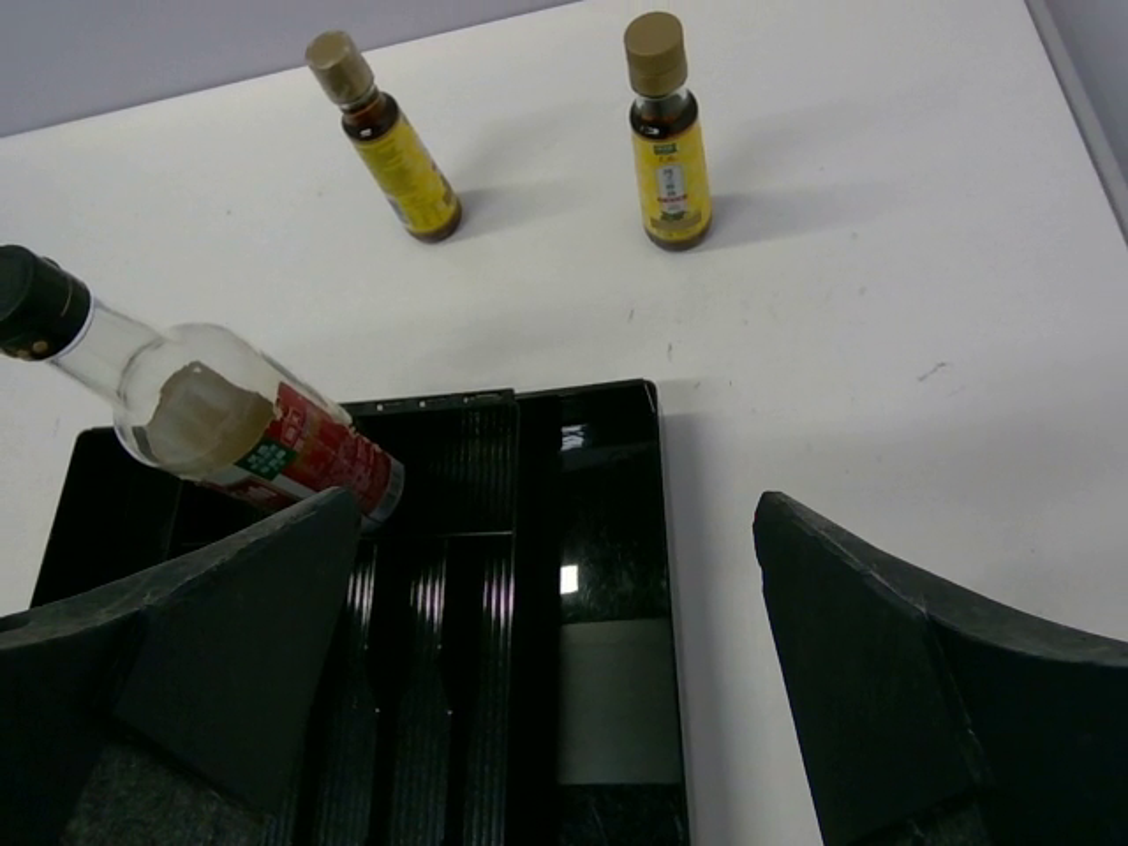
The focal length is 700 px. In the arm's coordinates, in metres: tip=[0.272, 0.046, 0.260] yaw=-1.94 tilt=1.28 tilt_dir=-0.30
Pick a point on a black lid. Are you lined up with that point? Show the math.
Black lid: at (44, 304)
Where the gripper would land if lowered straight down: (673, 620)
Gap right in the picture ≈ -0.161 m
Gap up in the picture ≈ 0.072 m
Picture right, in the arm's axes = (cos(yaw), sin(yaw)) = (cos(-1.94), sin(-1.94)) = (-0.361, -0.933)
Picture up, in the arm's axes = (-sin(yaw), cos(yaw)) = (0.933, -0.361)
Move = gap right × picture right + gap up × picture up = -0.161 × (-0.361, -0.933) + 0.072 × (0.933, -0.361) = (0.125, 0.124) m
New position = tip + move = (0.272, 0.046) + (0.125, 0.124) = (0.397, 0.170) m
Distance to move = √(0.125² + 0.124²) = 0.176 m
Lined up (within 0.02 m)? 0.176 ≥ 0.02, so no
